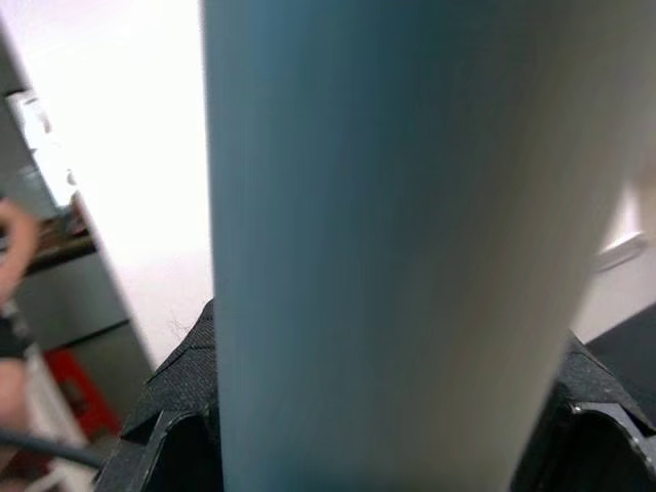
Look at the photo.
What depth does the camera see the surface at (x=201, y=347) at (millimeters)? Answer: It's about 72 millimeters away.
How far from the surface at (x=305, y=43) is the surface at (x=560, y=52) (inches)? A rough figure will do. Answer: Estimated: 1 inch.
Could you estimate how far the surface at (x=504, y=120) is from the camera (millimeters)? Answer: The surface at (x=504, y=120) sits about 38 millimeters away.
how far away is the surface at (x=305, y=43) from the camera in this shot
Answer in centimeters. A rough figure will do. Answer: The camera is 4 centimeters from the surface at (x=305, y=43).
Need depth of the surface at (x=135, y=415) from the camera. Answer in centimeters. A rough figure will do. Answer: Roughly 6 centimeters from the viewpoint.
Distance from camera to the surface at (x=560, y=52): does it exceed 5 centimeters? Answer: no
